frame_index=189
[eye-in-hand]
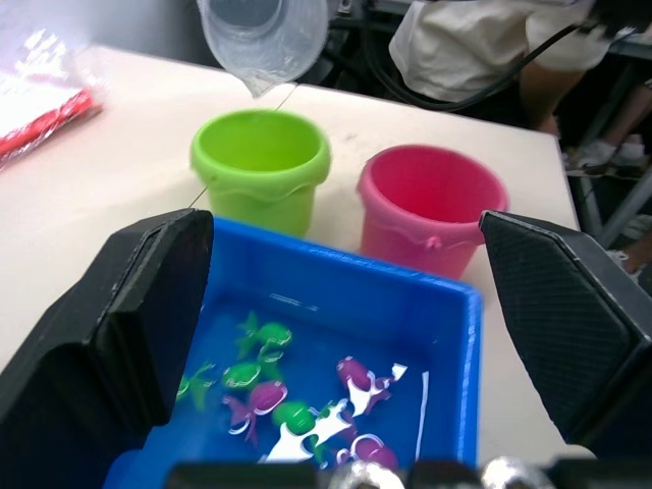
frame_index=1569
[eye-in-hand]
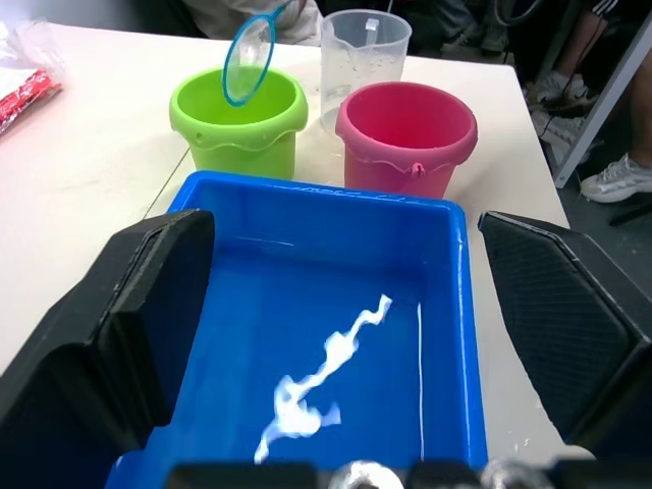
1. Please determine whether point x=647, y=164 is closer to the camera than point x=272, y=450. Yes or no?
No.
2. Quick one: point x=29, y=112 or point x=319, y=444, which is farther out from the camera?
point x=29, y=112
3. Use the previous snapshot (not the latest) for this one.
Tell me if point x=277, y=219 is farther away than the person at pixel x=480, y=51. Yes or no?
No.
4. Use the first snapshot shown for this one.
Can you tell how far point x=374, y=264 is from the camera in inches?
10.3
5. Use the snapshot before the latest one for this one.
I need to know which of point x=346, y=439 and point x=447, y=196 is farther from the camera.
point x=447, y=196
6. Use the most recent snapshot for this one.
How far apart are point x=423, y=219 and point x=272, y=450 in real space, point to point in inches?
6.8
